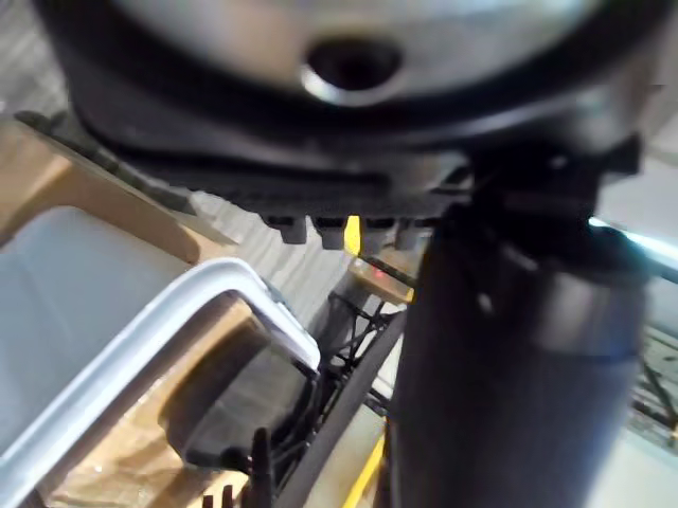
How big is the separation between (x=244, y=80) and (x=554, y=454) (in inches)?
2.86

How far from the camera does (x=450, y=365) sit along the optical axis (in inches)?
2.19

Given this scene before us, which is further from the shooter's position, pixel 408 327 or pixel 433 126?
pixel 408 327

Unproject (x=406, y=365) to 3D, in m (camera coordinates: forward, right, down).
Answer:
(0.068, 0.011, 0.020)

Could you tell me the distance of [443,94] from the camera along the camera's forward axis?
1.74 inches

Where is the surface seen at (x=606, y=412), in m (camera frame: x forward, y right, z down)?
(0.047, 0.038, 0.020)

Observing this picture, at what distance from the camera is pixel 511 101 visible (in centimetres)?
4.4

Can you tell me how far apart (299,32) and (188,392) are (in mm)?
348

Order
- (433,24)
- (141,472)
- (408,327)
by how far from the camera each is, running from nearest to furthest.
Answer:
(433,24)
(408,327)
(141,472)

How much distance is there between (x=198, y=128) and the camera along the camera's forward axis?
0.157 ft

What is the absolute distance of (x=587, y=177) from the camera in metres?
0.048

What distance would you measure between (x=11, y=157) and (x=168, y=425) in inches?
16.85

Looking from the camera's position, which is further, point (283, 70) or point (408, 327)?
point (408, 327)

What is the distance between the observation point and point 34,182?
0.416 meters

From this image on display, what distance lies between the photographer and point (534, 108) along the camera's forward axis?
0.145 ft

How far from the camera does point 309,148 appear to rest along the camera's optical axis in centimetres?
5.0

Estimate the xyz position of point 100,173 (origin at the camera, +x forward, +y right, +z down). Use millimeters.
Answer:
(488, -392, -158)

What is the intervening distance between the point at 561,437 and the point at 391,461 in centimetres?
4.0

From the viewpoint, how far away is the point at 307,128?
48 millimetres

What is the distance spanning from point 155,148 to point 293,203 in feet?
0.086

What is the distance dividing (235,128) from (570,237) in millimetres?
52

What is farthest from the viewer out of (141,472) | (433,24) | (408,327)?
(141,472)

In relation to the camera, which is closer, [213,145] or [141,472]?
[213,145]
